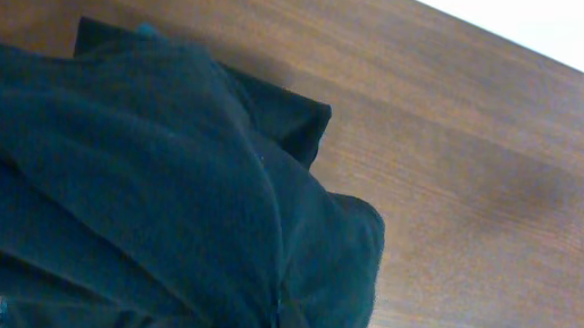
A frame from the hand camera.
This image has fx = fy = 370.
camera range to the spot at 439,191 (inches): 18.9
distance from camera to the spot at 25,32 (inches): 14.7
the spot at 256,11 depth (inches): 17.5
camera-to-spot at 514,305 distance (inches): 19.2
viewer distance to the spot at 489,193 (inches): 19.7
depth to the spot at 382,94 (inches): 18.8
